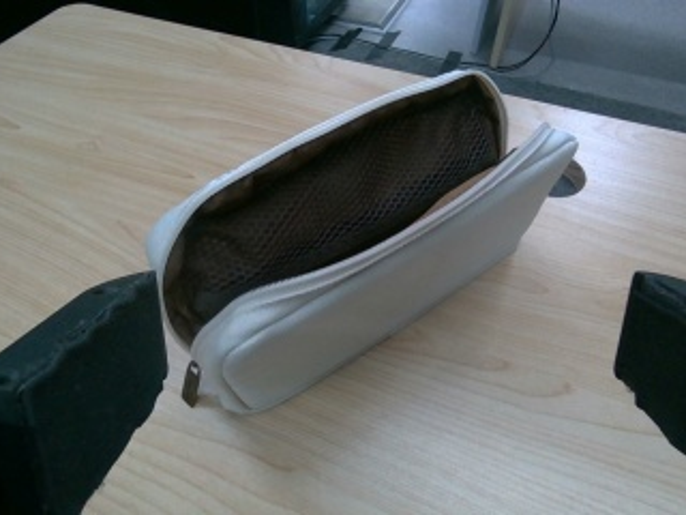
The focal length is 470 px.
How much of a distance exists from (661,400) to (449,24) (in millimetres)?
1897

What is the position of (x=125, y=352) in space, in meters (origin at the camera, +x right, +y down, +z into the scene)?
(-0.034, 0.015, 0.073)

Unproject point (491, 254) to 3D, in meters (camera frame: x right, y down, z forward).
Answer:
(0.087, -0.002, 0.271)

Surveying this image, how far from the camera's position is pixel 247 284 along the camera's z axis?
206 millimetres

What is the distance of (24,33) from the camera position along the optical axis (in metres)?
0.498

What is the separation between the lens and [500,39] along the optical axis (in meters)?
1.466

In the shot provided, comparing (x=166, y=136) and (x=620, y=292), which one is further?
(x=166, y=136)

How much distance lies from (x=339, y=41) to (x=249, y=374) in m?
1.691

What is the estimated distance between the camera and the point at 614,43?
154.3 centimetres

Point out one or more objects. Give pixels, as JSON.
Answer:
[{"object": "open white pencil pouch", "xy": [359, 247]}]

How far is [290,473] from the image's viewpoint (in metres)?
0.229

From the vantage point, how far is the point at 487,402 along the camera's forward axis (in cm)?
24.4

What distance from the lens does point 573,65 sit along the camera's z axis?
1.500m

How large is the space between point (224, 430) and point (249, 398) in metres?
0.039

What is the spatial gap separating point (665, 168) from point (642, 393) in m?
0.334

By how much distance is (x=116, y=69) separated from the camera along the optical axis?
44.8 centimetres

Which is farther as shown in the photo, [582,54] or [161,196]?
[582,54]

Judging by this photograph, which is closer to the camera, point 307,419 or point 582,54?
point 307,419
